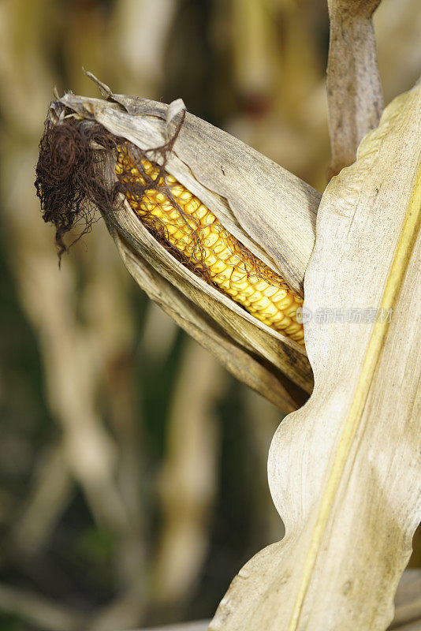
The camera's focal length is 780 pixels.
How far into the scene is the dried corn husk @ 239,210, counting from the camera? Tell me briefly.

Maybe 42.2 cm.

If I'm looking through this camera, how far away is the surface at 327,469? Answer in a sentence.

It's about 40.8 cm away.

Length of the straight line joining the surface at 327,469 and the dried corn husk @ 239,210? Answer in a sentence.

That's roughly 14.5 cm.

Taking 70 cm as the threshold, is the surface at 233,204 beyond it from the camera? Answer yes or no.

no

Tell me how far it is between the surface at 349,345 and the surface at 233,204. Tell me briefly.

Roughly 9.9 cm in a straight line.

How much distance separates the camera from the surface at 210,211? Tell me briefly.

About 42.9 cm.

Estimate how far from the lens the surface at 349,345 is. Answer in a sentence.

It's 42.5 cm away.

